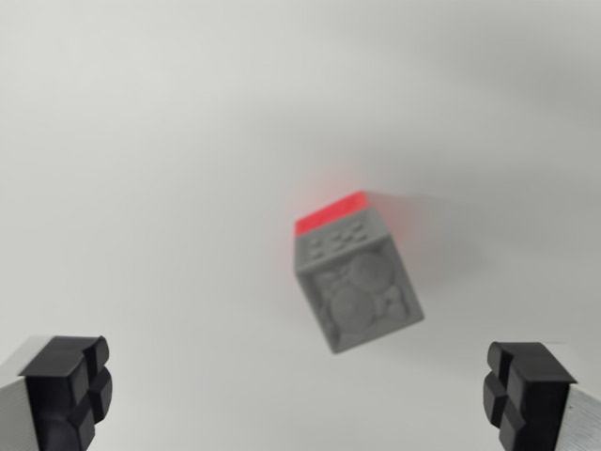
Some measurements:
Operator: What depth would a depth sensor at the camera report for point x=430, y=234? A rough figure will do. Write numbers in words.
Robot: Thirty-five centimetres
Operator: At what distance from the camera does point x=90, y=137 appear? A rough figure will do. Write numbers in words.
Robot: Thirty-three centimetres
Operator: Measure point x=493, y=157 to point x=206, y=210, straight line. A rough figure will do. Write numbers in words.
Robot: Twenty-one centimetres
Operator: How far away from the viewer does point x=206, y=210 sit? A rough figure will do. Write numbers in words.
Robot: Thirty-five centimetres
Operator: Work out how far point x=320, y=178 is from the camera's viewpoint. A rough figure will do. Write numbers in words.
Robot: Thirty-four centimetres
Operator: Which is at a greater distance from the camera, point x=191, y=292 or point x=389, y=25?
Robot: Point x=191, y=292
